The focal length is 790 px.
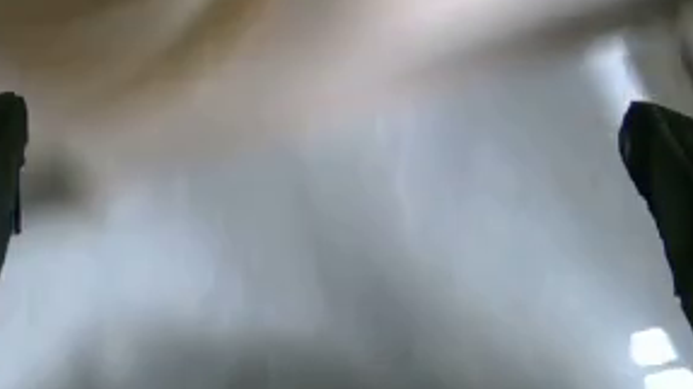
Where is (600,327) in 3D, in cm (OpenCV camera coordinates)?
(19.9, 10.4, 65.7)

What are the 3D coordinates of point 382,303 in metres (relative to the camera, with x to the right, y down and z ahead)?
(0.028, 0.090, 0.675)

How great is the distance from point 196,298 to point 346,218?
150 mm

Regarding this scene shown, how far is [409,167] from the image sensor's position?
2.168 ft

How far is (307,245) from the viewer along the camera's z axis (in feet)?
2.218

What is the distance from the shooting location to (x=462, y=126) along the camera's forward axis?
653 millimetres

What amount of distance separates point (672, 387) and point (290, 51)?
52.7 centimetres

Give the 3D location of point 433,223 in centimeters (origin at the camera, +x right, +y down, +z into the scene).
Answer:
(6.9, 2.3, 66.3)

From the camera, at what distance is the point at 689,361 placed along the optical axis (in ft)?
2.136

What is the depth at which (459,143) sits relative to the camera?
655 mm

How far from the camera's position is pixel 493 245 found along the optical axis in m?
0.660

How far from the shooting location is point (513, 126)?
2.131 feet

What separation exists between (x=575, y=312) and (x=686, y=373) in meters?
0.093

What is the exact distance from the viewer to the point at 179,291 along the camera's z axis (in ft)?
2.269

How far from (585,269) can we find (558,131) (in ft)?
0.366

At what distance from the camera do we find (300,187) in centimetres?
67.1

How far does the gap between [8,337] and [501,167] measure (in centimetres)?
46.4

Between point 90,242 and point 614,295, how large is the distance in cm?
44.3
